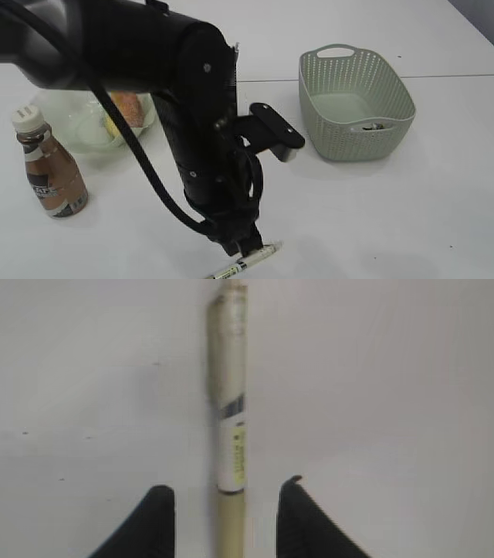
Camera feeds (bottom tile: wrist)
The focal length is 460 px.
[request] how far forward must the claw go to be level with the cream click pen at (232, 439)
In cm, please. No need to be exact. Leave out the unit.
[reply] 7
